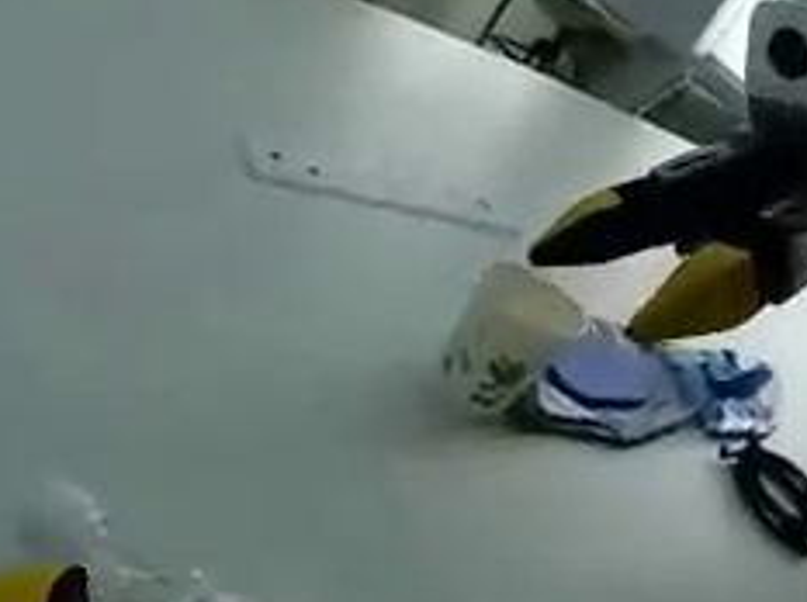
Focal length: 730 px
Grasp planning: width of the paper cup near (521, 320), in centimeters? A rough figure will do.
6 cm
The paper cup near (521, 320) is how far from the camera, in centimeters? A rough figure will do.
41 cm
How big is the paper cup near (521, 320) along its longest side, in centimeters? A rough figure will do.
9 cm
